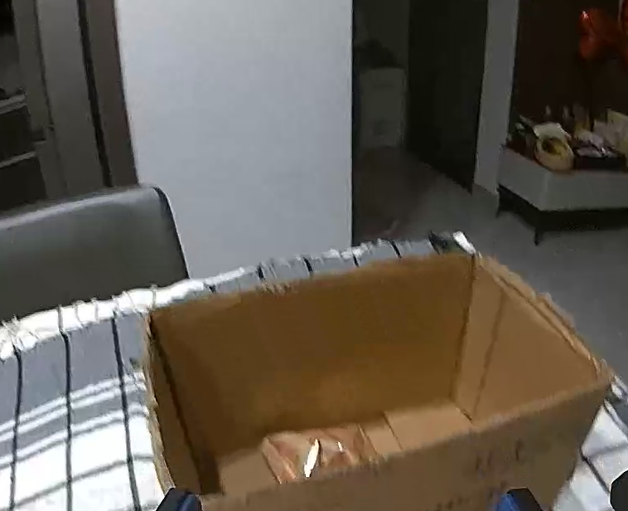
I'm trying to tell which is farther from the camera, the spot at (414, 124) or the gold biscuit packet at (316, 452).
The spot at (414, 124)
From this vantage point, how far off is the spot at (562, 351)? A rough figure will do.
~0.27 m
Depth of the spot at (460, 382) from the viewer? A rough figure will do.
~0.40 m
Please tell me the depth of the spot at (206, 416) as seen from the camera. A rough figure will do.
~0.34 m
